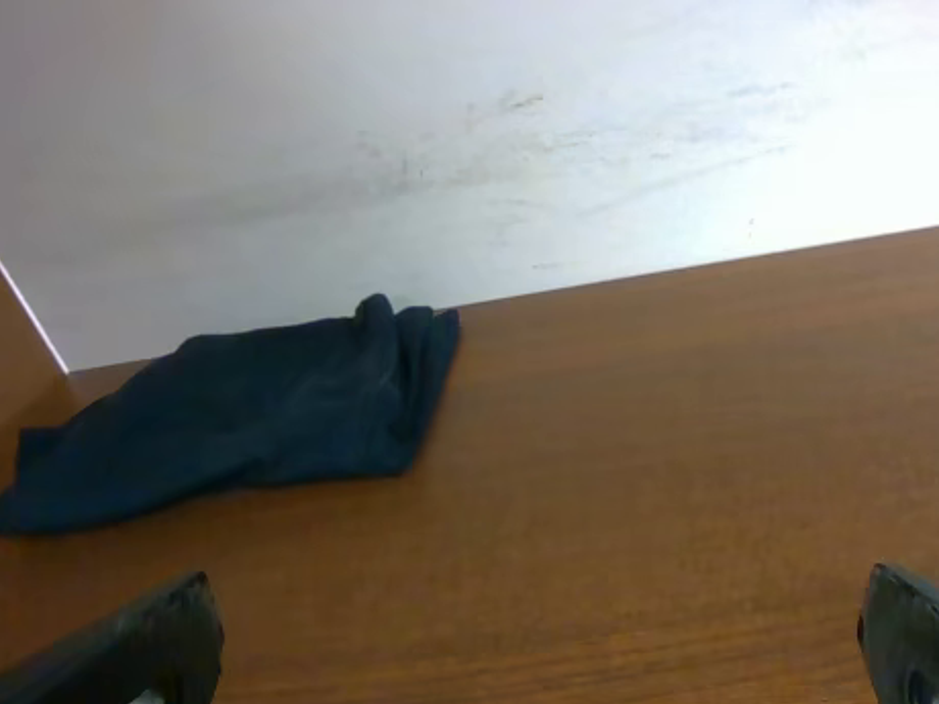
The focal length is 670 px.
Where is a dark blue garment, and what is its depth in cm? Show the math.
Position in the image: (290, 405)
Edges: (19, 448), (446, 374)
Span in pixels = sqrt((446 - 19)^2 + (448 - 374)^2) = 433 px
Real span: about 33.4 cm
Distance from the camera = focal length * real span / span in pixels = 670 * 33.4 / 433 = 51.7 cm
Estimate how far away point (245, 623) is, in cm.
33.8
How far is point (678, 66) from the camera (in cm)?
53.5
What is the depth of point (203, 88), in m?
0.55
